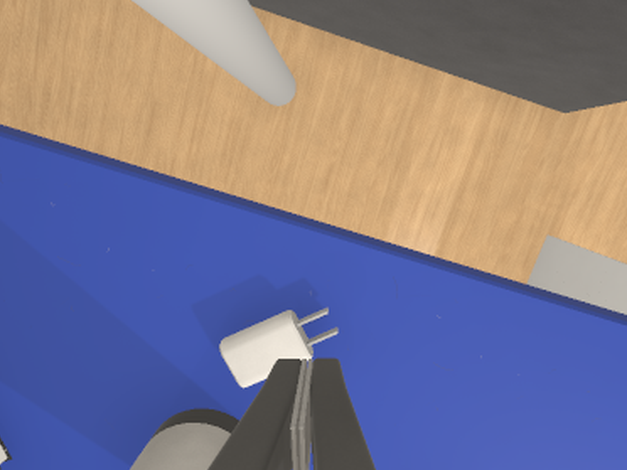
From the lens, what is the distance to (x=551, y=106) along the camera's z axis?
3.585 feet

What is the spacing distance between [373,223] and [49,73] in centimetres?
87.4

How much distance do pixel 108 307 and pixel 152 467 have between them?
0.091 metres

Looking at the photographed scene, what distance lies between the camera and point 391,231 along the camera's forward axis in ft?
3.903

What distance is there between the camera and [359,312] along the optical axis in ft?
0.821

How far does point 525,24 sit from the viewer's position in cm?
68.3

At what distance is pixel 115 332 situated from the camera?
26.1 centimetres

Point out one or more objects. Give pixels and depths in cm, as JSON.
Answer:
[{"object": "plug", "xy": [268, 346], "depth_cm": 24.0}]

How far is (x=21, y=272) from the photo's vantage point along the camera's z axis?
25.8 centimetres

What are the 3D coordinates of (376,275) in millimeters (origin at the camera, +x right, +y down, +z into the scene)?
(35, 23, 246)

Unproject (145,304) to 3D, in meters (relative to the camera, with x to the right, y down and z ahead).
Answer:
(-0.093, 0.039, 0.257)

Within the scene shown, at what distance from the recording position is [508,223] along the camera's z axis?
116.6cm

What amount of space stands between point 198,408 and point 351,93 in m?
0.997

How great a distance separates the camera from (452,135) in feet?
3.737

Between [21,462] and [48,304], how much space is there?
106mm
